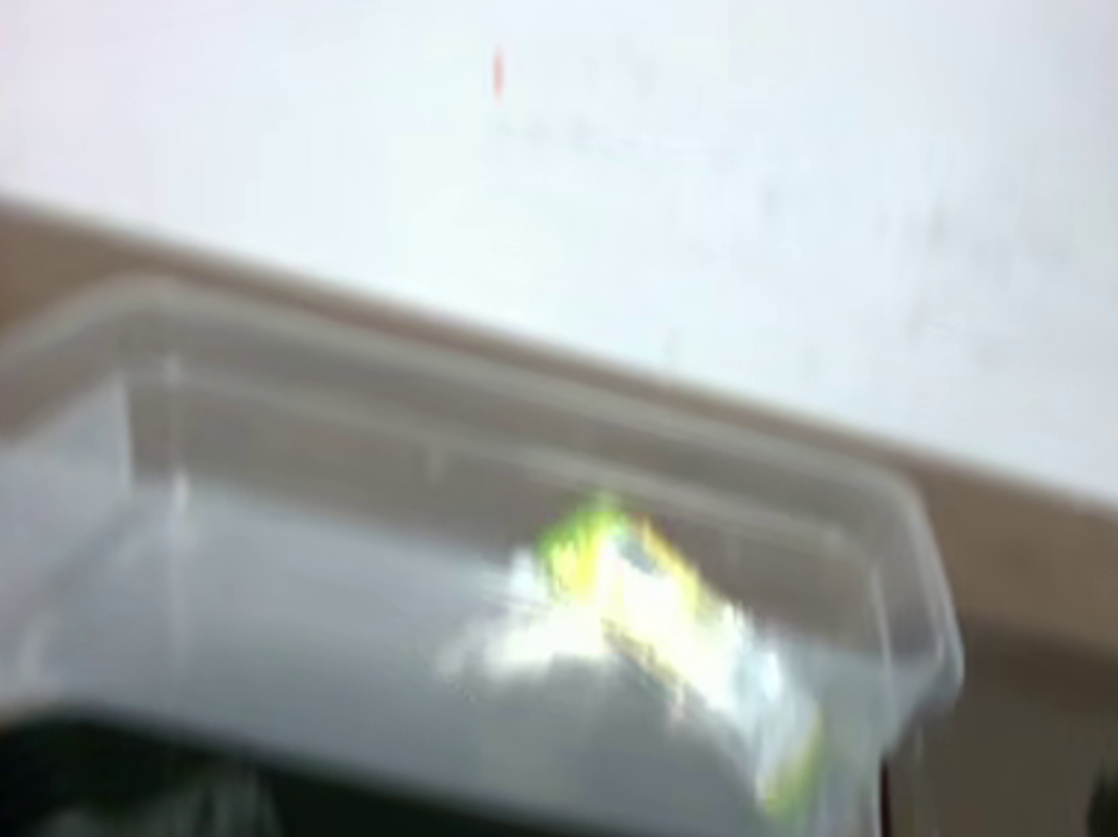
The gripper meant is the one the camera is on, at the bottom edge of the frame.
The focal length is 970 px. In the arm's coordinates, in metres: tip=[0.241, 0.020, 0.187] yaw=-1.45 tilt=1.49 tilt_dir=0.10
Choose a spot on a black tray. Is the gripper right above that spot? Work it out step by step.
Black tray: pixel (51, 770)
Where the gripper would land: below the image
Error right in the image ≈ -0.142 m
Error up in the image ≈ 0.129 m
Image right, in the arm's axes = (cos(yaw), sin(yaw)) = (cos(-1.45), sin(-1.45)) = (0.121, -0.993)
Image up, in the arm's axes = (-sin(yaw), cos(yaw)) = (0.993, 0.121)
Move = error right × image right + error up × image up = -0.142 × (0.121, -0.993) + 0.129 × (0.993, 0.121) = (0.111, 0.157) m
Goal = tip + move = (0.241, 0.020) + (0.111, 0.157) = (0.352, 0.177) m
Length of the move = √(0.111² + 0.157²) = 0.192 m
Lined up (within 0.02 m)? 0.192 ≥ 0.02, so no
